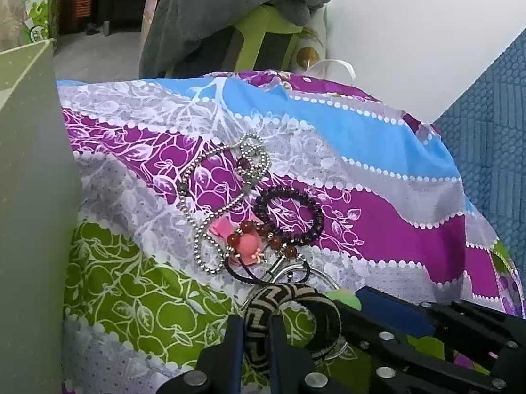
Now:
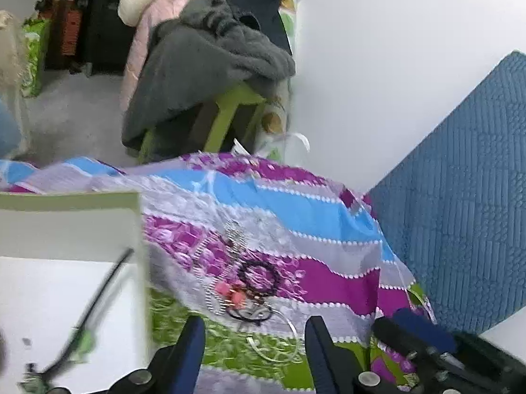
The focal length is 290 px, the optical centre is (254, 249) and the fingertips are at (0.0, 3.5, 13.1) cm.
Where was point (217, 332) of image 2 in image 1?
[206, 306]
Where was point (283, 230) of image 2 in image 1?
[327, 149]
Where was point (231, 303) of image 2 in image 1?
[237, 253]
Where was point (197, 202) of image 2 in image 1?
[194, 108]
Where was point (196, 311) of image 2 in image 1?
[167, 265]
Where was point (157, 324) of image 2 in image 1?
[98, 287]
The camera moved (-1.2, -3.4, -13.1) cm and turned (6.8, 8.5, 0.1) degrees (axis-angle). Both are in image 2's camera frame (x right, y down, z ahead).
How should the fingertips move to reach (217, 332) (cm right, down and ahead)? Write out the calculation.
In image 1: (206, 306)
Lens distortion: small
Without the rotation = (206, 306) rotated by (-6.8, -8.5, -0.1) degrees = (158, 346)
Parallax in x = 158 - 217 = -59 px
Pixels from centre = 158 - 254 = -96 px
Depth = (focal length * move right - pixels from centre * move ahead) / parallax = (290 * (-1.2) - (-96) * (-13.1)) / (-59) = (-348 - 1257.6) / (-59) = -1605.6 / (-59) = 27.2 cm
Right of the camera: about -3.5 cm
Down from the camera: about 8.1 cm
Offset = (right, down, depth) - fingertips = (-3.5, 8.1, 27.2) - (0.0, 3.5, 13.1) = (-3.5, 4.6, 14.1) cm
Between the fingers? no
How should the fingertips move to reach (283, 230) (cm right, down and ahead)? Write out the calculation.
In image 1: (327, 149)
Lens distortion: too large to triangulate
Depth by eye: about 38.0 cm
Right of the camera = (x - centre x) * depth / focal length = (283 - 254) * 38.0 / 290 = 3.8 cm
Down from the camera = (y - centre y) * depth / focal length = (230 - 249) * 38.0 / 290 = -2.5 cm
Offset = (right, down, depth) - fingertips = (3.8, -2.5, 38.0) - (0.0, 3.5, 13.1) = (3.8, -6.0, 24.9) cm
Between the fingers? no
